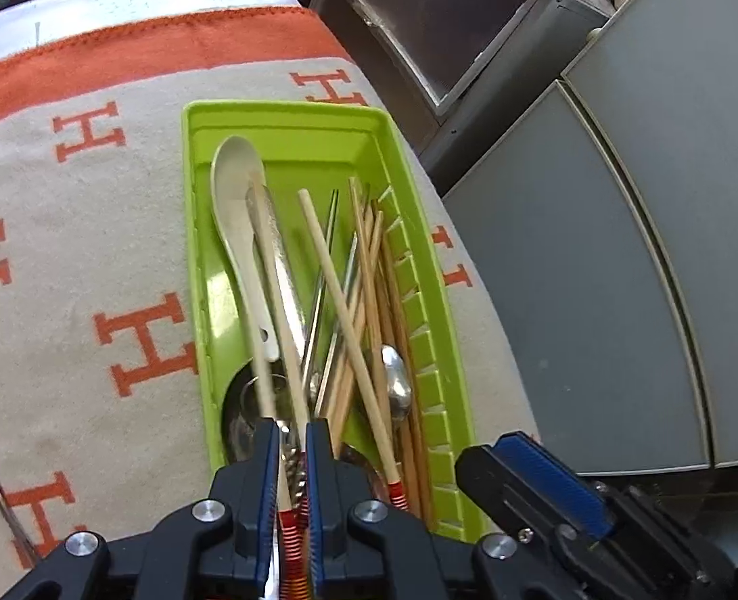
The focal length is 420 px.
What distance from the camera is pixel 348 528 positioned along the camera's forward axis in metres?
0.077

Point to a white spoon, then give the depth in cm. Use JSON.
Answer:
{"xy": [233, 197], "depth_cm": 21.0}

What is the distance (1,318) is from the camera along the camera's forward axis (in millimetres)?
153

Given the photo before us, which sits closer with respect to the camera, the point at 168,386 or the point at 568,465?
the point at 168,386

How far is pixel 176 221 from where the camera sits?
0.208 m

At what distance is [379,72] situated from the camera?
0.796 m

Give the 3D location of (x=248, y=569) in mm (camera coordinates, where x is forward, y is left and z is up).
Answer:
(64, 21, -51)

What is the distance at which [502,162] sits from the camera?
0.621m

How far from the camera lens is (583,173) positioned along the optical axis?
0.493 metres

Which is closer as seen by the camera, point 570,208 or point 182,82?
point 182,82

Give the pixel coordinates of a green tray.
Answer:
(199,217)

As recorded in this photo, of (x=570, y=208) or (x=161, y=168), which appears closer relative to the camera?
(x=161, y=168)

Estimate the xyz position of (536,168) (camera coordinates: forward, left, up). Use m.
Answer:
(0.561, -0.254, 0.193)

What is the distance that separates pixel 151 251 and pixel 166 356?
0.058 m

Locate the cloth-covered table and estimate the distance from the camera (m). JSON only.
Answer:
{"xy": [51, 271], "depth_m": 0.171}

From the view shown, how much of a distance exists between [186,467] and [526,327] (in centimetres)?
60.3

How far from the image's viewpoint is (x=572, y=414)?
1.963ft

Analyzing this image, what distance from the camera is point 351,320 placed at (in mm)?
202

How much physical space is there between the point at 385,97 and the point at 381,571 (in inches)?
34.94

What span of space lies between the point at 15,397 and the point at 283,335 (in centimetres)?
14.3

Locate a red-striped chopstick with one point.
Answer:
(291, 521)
